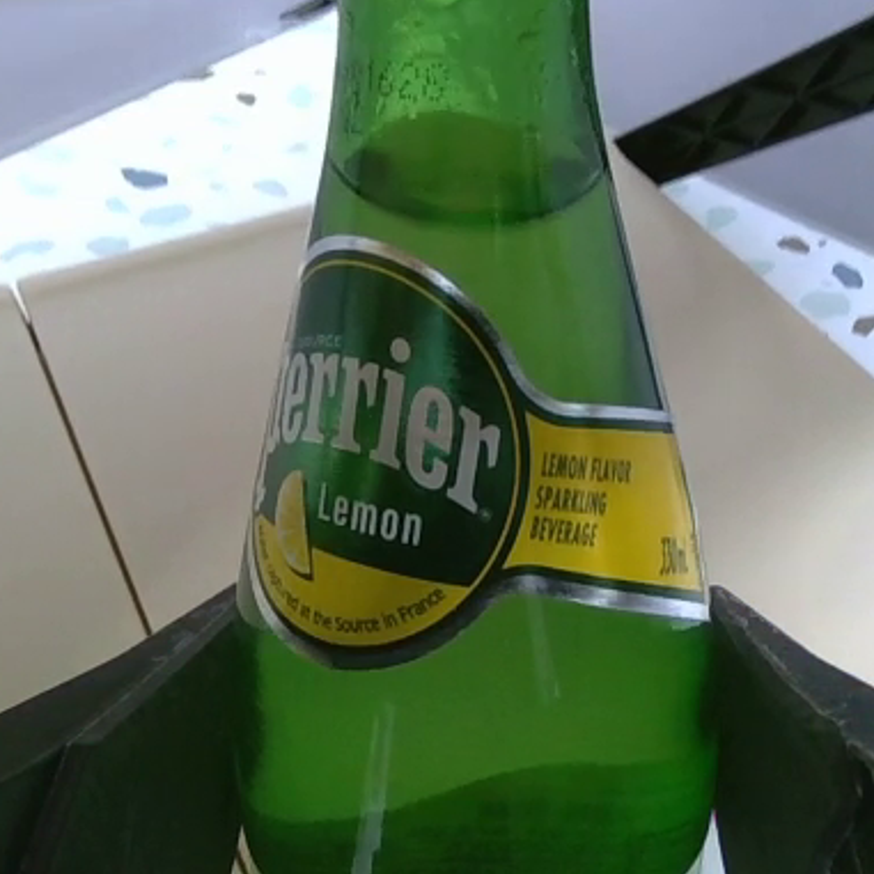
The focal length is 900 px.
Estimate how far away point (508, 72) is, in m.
0.086
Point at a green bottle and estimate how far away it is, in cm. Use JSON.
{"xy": [473, 595], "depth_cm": 9.0}
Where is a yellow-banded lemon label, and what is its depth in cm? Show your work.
Position in the image: (427, 487)
Edges: (262, 465), (641, 410)
Size in the image = sqrt((641 - 262)**2 + (465 - 410)**2) = 383 px
Real size ~ 4.1 cm
Depth = focal length * real size / size in the image = 900 * 4.1 / 383 = 9.6 cm
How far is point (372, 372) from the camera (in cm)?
8.8
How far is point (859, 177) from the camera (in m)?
0.415
